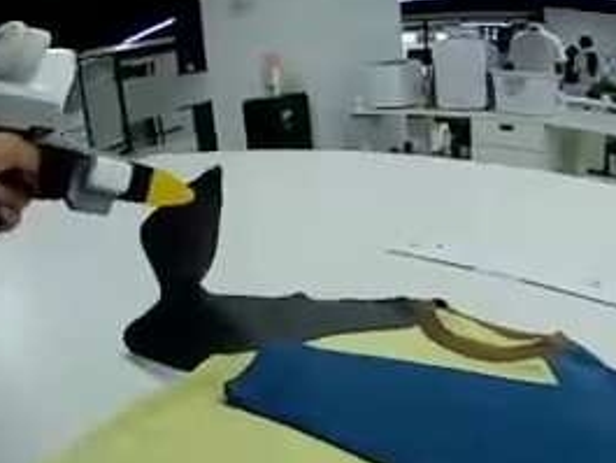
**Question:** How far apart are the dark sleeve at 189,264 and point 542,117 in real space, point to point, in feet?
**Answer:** roughly 7.5ft

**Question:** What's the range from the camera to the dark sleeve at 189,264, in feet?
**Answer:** The camera is 1.3ft from the dark sleeve at 189,264.

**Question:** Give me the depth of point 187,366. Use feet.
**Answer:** 1.4ft or so.

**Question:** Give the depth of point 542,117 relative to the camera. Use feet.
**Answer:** About 7.3ft.

